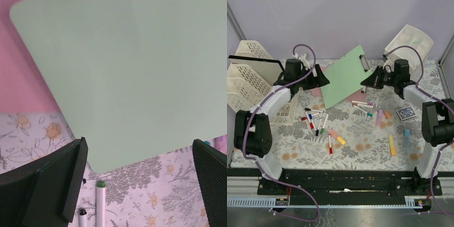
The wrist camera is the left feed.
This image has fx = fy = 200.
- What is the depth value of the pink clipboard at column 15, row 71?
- 26.4 centimetres
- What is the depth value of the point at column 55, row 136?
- 28.0 centimetres
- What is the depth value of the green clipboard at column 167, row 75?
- 22.3 centimetres
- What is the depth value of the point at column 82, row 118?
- 24.7 centimetres
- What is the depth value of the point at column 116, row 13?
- 20.6 centimetres
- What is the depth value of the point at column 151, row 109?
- 23.7 centimetres
